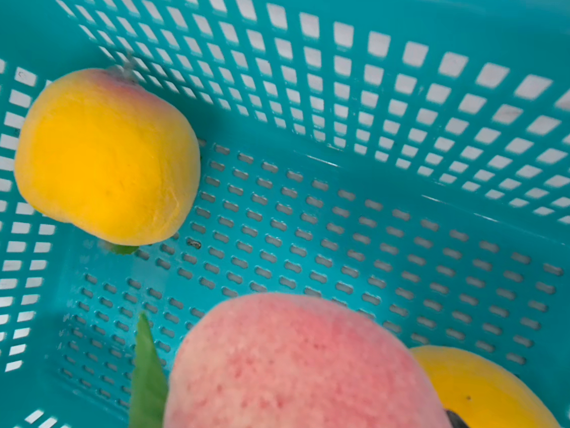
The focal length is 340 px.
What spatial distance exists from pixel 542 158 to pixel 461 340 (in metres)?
0.10

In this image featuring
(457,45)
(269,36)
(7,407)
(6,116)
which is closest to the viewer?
(457,45)

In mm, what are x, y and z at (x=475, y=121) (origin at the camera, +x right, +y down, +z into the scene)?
(61, -27, 111)

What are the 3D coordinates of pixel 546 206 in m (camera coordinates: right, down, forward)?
(0.110, -0.003, 0.140)

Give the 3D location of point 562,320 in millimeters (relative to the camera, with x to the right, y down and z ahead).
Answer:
(136, 49, 159)

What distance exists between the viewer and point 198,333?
7.2 centimetres

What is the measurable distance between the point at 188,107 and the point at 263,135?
0.147ft

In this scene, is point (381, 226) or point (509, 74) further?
point (381, 226)

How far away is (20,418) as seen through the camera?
203 mm

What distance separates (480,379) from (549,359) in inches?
2.58

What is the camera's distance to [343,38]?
0.10 meters

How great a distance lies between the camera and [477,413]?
0.12 metres

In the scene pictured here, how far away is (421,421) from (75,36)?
20.8cm

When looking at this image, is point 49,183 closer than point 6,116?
Yes

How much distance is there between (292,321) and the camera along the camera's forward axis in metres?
0.07

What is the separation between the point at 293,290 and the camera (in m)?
0.19

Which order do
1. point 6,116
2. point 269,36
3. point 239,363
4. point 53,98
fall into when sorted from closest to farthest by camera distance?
point 239,363 < point 269,36 < point 53,98 < point 6,116

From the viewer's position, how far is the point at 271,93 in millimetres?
150

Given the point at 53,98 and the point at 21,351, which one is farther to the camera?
the point at 21,351

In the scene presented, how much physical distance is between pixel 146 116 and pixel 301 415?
13.4 centimetres

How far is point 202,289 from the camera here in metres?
0.20

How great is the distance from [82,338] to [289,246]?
0.486 ft

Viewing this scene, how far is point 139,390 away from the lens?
0.08 metres
